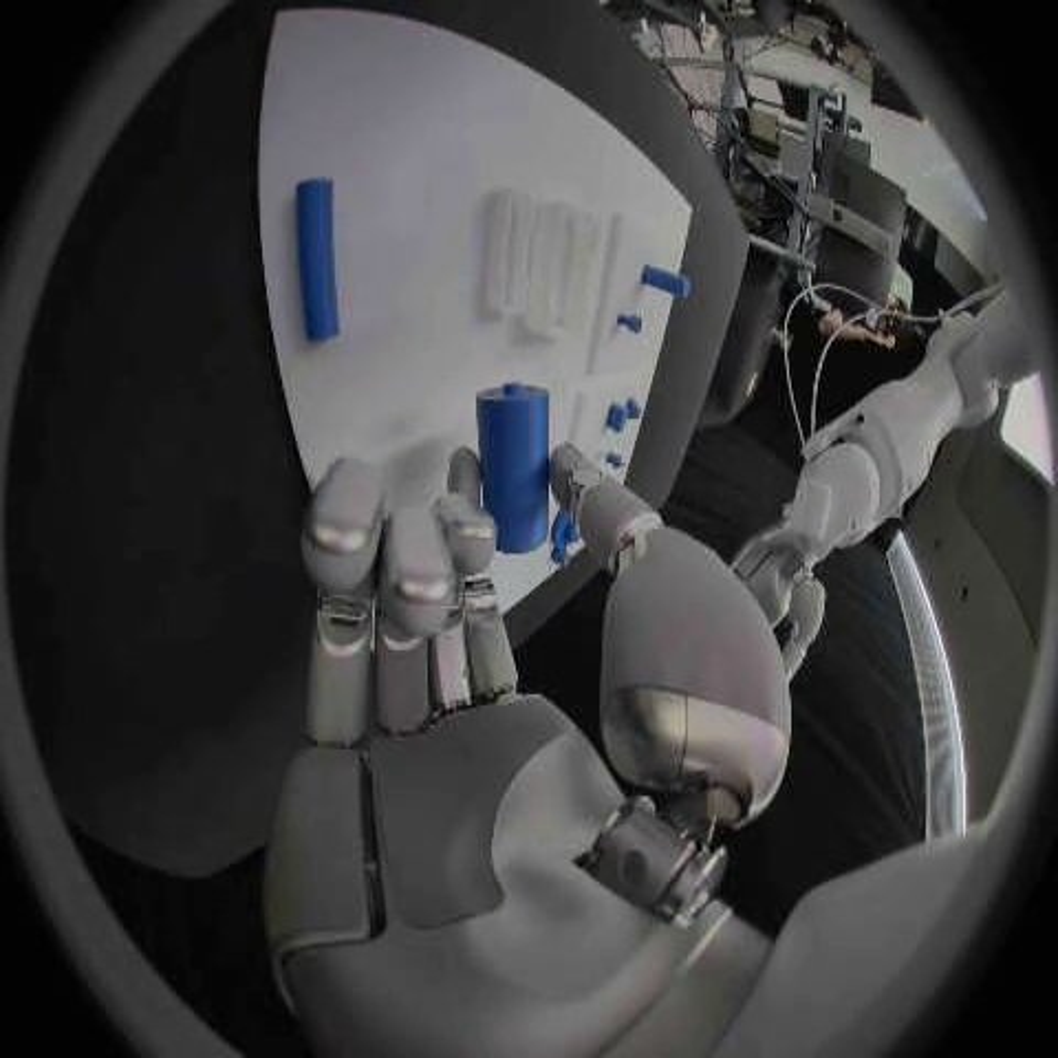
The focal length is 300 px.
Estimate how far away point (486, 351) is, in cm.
16.1
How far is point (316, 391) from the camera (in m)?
0.11
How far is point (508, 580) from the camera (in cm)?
30.8
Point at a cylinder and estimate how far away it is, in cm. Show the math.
Location: (512, 461)
Edge pixels: (481, 469), (547, 469)
Apparent span = 547 - 481 = 66 px
Physical span ≈ 3.0 cm
Depth = focal length * physical span / apparent span = 300 * 3.0 / 66 = 13.6 cm
